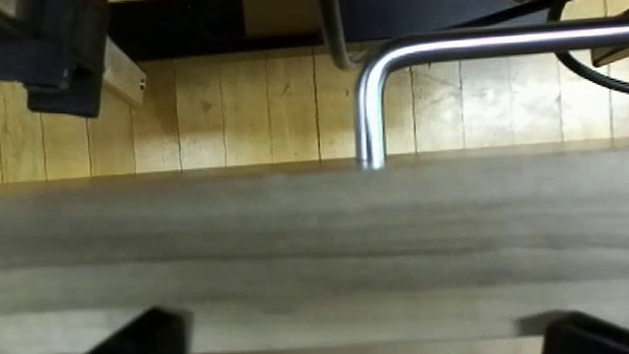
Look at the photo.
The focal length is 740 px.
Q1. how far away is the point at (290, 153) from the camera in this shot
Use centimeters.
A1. 92.0

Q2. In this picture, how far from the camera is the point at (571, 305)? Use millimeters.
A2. 129

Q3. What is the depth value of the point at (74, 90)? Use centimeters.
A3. 22.3

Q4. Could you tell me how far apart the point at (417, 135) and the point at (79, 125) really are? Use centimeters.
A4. 42.0

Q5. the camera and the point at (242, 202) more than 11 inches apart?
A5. nope

